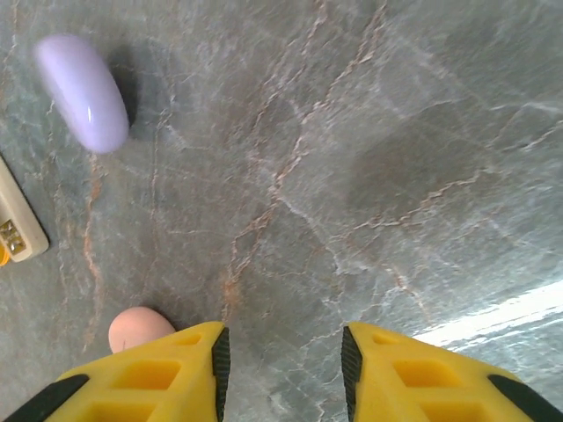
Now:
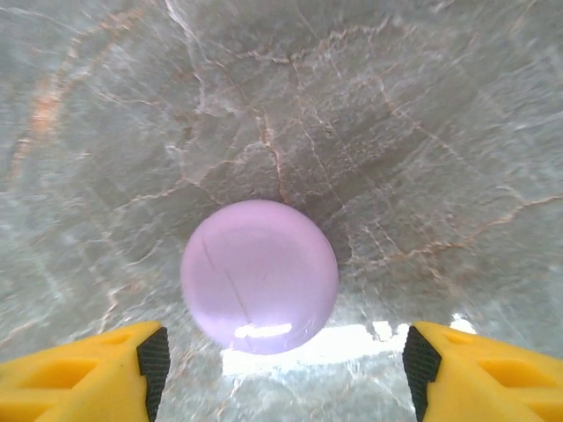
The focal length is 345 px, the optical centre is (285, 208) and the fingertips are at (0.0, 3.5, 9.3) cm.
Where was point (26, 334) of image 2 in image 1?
out of view
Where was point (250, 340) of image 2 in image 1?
out of view
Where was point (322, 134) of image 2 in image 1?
[451, 273]
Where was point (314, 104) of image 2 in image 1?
[434, 250]
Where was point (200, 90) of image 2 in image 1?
[334, 258]
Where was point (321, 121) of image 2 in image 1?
[446, 263]
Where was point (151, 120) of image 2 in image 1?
[305, 285]
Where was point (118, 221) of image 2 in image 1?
[305, 355]
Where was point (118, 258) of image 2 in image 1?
[315, 380]
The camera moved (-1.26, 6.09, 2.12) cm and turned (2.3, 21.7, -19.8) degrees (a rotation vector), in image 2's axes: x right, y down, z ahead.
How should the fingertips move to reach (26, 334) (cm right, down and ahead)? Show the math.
Match in image 1: out of view, so can't triangulate
Depth by eye ≈ 14.7 cm
Right of the camera = (x − centre x) × depth / focal length = (26 − 285) × 14.7 / 345 = -11.0 cm
Down from the camera = (y − centre y) × depth / focal length = (334 − 208) × 14.7 / 345 = 5.4 cm
Offset = (right, down, depth) − fingertips = (-11.0, 5.4, 14.7) − (0.0, 3.5, 9.3) = (-11.0, 1.9, 5.4) cm
Would closing now pinch that exact spot? no
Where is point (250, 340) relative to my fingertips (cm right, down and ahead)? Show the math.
Match in image 1: out of view, so can't triangulate
Depth by eye ≈ 10.6 cm
Right of the camera = (x − centre x) × depth / focal length = (250 − 285) × 10.6 / 345 = -1.1 cm
Down from the camera = (y − centre y) × depth / focal length = (340 − 208) × 10.6 / 345 = 4.1 cm
Offset = (right, down, depth) − fingertips = (-1.1, 4.1, 10.6) − (0.0, 3.5, 9.3) = (-1.1, 0.6, 1.3) cm
Would closing now pinch that exact spot? maybe
